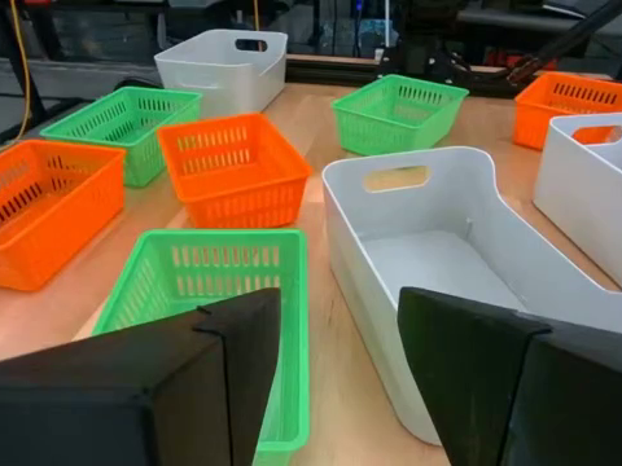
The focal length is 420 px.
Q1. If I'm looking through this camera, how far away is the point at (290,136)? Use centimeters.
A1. 55.1

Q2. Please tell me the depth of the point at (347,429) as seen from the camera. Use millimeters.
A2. 234

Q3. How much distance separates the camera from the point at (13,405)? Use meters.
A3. 0.036

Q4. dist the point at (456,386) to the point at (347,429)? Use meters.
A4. 0.174

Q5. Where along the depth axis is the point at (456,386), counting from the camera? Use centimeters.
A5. 8.0

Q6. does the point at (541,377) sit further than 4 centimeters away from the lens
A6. yes

